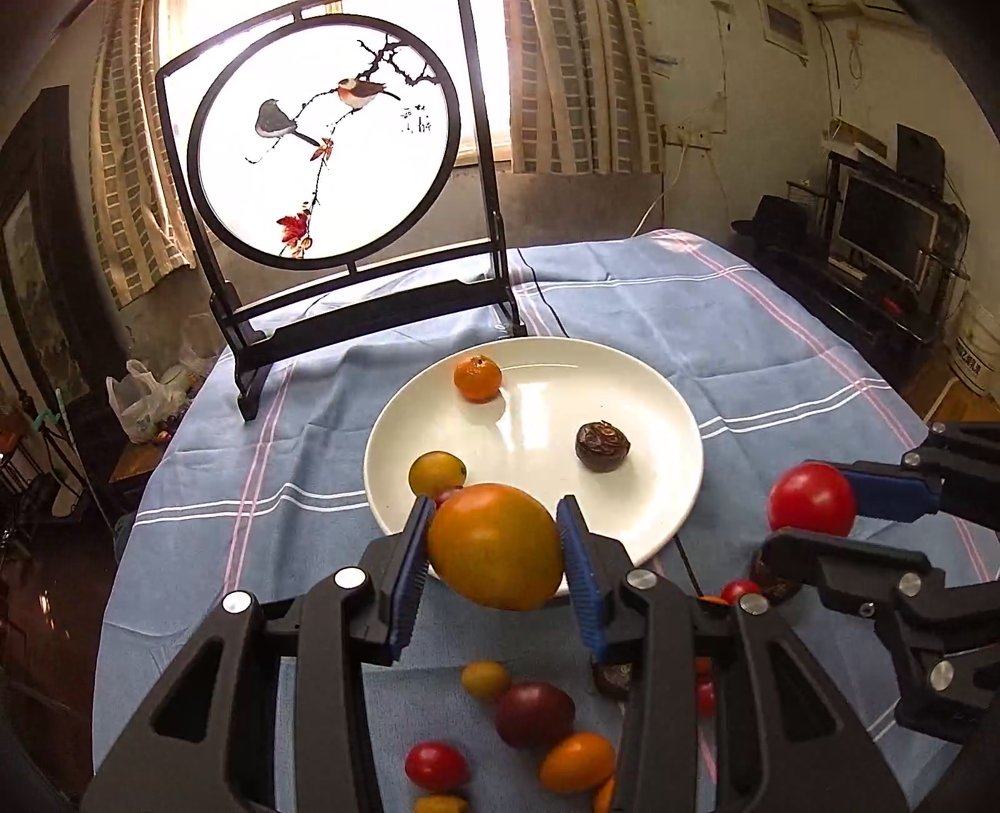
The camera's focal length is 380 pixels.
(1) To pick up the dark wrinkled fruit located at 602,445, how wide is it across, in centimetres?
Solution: 4.1
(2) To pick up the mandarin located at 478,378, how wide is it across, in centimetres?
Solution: 4.4
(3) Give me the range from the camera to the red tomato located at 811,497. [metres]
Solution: 0.078
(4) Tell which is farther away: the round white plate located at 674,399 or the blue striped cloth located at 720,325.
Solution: blue striped cloth
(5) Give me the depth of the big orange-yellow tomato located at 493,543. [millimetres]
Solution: 91
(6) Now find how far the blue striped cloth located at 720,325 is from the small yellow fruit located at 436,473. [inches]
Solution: 15.7
